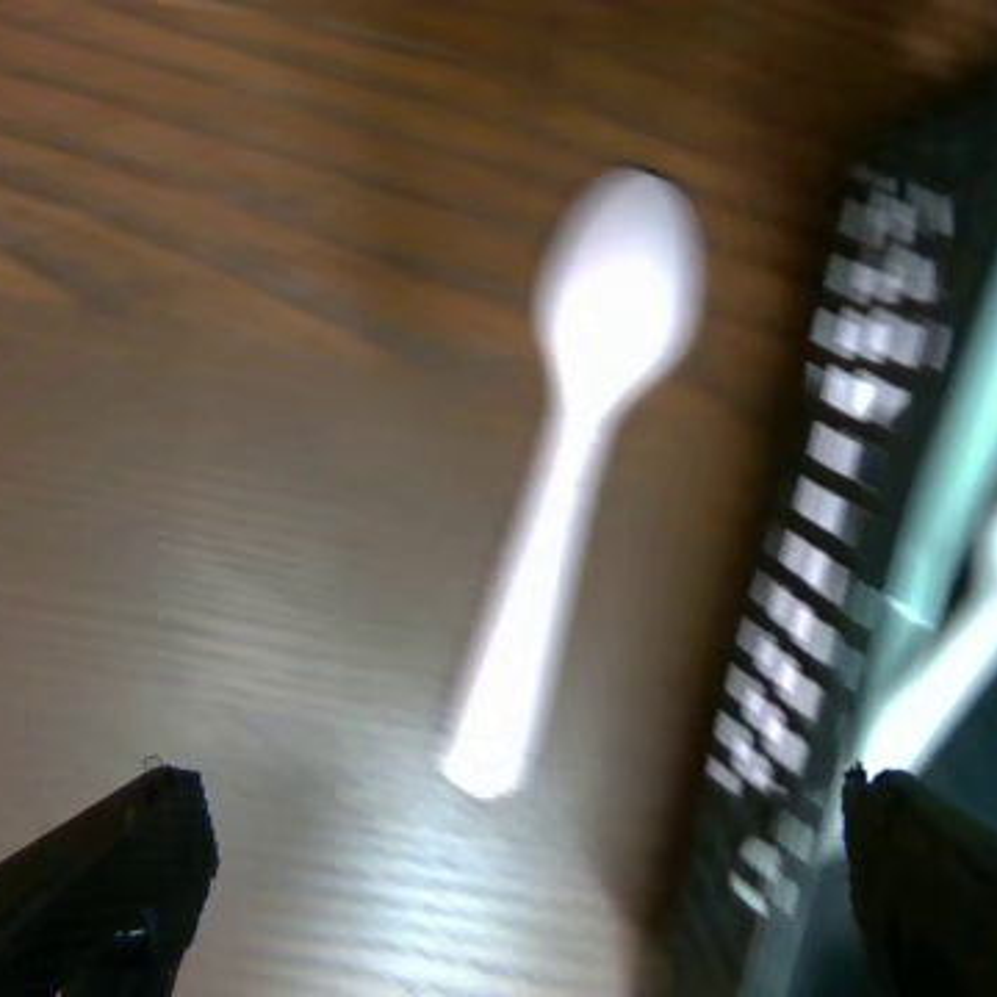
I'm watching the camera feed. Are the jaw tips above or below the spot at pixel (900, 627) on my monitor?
In the image, the jaw tips are below the spot at pixel (900, 627).
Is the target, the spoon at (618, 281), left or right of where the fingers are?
Looks like right.
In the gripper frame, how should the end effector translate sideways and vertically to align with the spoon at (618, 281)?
It's 1.0 inches to the right and 1.0 inches up in the gripper's frame.
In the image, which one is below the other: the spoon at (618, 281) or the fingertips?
The fingertips appear below the spoon at (618, 281) in the image.
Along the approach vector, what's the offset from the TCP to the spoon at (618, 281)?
5.7 inches in the pointing direction.
